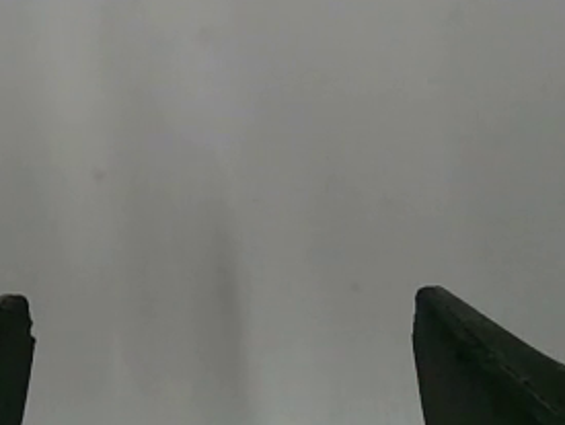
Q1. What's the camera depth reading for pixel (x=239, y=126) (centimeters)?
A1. About 28.5 cm from the camera.

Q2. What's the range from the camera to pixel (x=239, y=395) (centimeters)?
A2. Approximately 26.5 cm.

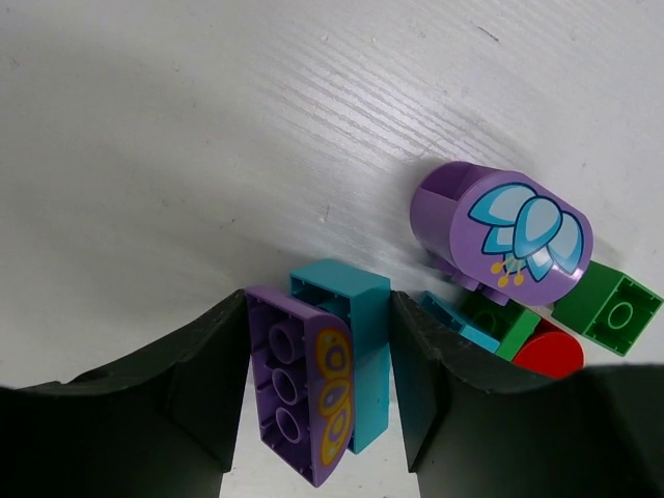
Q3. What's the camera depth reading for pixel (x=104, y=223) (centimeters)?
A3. About 13.4 cm from the camera.

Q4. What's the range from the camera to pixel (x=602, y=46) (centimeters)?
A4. Approximately 15.8 cm.

